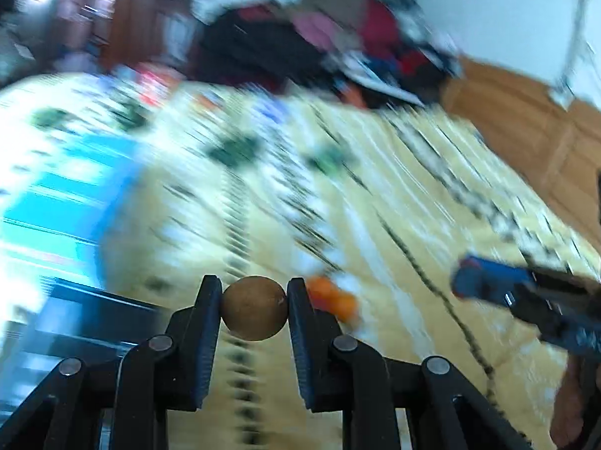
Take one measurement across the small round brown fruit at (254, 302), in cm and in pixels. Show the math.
Physical span ≈ 2.5 cm
Edges: (254, 275), (254, 341)
Span in pixels = 341 − 275 = 66 px
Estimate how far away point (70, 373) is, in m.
0.058
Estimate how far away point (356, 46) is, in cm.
131.0
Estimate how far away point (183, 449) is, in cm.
17.9
